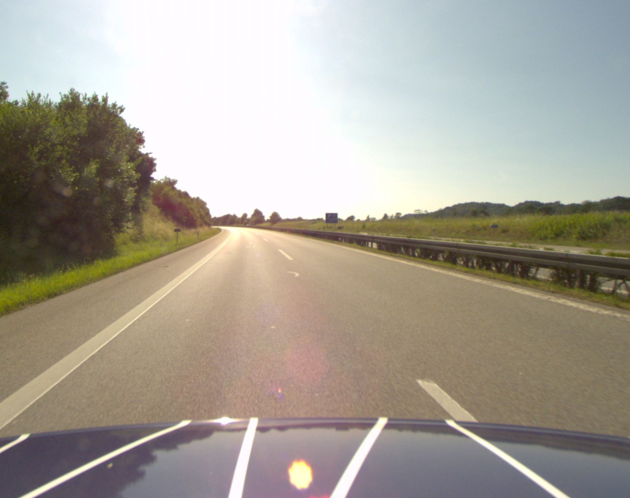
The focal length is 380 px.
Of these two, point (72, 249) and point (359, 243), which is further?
point (359, 243)

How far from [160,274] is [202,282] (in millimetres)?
2637

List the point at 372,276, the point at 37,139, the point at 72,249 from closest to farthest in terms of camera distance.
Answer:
the point at 372,276, the point at 37,139, the point at 72,249

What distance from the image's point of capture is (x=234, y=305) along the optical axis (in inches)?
303

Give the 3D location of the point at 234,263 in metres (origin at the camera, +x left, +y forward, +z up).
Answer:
(3.43, 15.38, -0.60)

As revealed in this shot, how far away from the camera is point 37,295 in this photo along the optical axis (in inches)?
312

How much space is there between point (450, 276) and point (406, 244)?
4.87 meters

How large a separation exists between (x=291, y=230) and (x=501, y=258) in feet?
152

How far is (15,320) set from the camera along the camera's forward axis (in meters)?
6.34

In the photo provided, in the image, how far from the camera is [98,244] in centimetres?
2081

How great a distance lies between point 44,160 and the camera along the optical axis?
46.9 ft

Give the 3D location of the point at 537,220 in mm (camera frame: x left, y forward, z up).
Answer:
(-19776, 38694, 2734)

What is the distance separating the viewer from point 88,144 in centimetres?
1802

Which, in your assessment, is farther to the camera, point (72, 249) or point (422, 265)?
point (72, 249)

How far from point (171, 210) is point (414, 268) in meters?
47.2

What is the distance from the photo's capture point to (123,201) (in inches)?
810

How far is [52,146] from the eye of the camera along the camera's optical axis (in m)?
15.9

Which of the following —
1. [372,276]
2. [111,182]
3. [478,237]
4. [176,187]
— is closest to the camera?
[372,276]

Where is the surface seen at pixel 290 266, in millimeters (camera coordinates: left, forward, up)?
(1056, 14292, -626)

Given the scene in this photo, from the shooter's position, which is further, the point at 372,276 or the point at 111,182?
the point at 111,182

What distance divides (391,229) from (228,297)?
187 ft

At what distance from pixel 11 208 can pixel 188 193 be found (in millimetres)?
50749

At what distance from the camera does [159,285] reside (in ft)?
33.5
